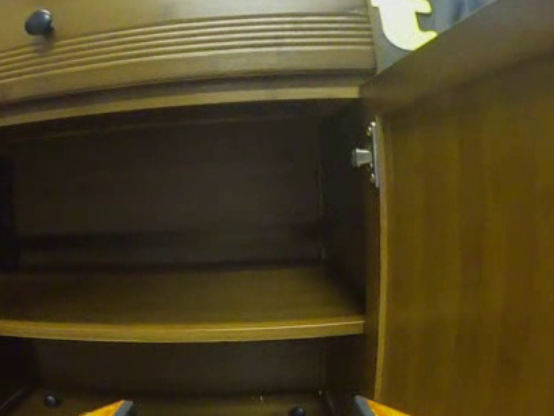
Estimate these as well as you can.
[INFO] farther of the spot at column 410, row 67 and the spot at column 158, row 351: the spot at column 158, row 351
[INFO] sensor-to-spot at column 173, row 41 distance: 0.32 m
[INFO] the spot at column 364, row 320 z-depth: 0.36 m
